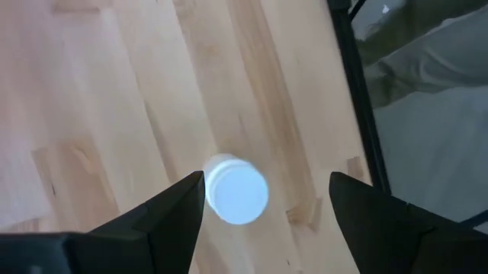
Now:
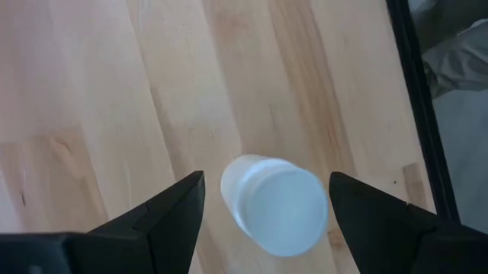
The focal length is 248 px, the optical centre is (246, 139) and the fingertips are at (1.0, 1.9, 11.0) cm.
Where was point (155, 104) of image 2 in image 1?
[149, 116]
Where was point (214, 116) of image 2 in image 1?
[194, 124]
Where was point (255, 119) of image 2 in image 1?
[227, 124]
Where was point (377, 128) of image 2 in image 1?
[325, 129]
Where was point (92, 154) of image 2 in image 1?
[102, 156]
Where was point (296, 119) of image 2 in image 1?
[260, 124]
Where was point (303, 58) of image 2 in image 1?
[265, 75]
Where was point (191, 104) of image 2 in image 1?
[176, 115]
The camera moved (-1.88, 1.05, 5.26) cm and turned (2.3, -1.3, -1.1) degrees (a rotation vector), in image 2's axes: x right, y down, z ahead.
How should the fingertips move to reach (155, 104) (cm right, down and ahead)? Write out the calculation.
Same point in image 1: (149, 116)
Lens distortion: small
Without the rotation = (149, 116) rotated by (-2.3, 1.3, 1.1) degrees = (156, 124)
Shift in y = 124 - 104 = 20 px
Pixels from centre = 124 - 139 = -15 px
Depth = (focal length · move down - pixels from centre · move ahead) / shift = (248 · 1.05 - (-15) · 5.26) / 20 = (260.4 - (-78.9)) / 20 = 339.3 / 20 = 17.0 cm
Right of the camera = (x - centre x) · depth / focal length = (155 - 246) · 17.0 / 248 = -6.2 cm
Down from the camera = (y - centre y) · depth / focal length = (104 - 139) · 17.0 / 248 = -2.4 cm
Offset = (right, down, depth) - fingertips = (-6.2, -2.4, 17.0) - (1.0, 1.9, 11.0) = (-7.2, -4.3, 6.0) cm
Is that point where the fingertips would close? no
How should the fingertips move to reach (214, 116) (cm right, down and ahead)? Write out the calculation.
Same point in image 1: (194, 124)
Lens distortion: small
Without the rotation = (194, 124) rotated by (-2.3, 1.3, 1.1) degrees = (200, 133)
Shift in y = 133 - 116 = 17 px
Pixels from centre = 133 - 139 = -6 px
Depth = (focal length · move down - pixels from centre · move ahead) / shift = (248 · 1.05 - (-6) · 5.26) / 17 = (260.4 - (-31.56)) / 17 = 291.96 / 17 = 17.2 cm
Right of the camera = (x - centre x) · depth / focal length = (214 - 246) · 17.2 / 248 = -2.2 cm
Down from the camera = (y - centre y) · depth / focal length = (116 - 139) · 17.2 / 248 = -1.6 cm
Offset = (right, down, depth) - fingertips = (-2.2, -1.6, 17.2) - (1.0, 1.9, 11.0) = (-3.2, -3.5, 6.2) cm
Is that point where the fingertips would close? no
